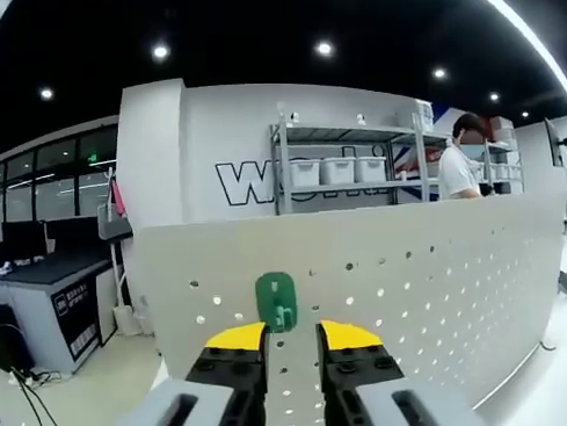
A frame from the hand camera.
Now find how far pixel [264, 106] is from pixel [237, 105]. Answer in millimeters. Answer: 317
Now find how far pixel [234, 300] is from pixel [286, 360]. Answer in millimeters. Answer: 62
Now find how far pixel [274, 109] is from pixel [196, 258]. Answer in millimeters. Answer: 2745
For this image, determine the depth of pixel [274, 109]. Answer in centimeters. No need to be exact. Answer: 261
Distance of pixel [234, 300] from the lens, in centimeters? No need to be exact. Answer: 15
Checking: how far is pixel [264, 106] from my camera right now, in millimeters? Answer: 2593
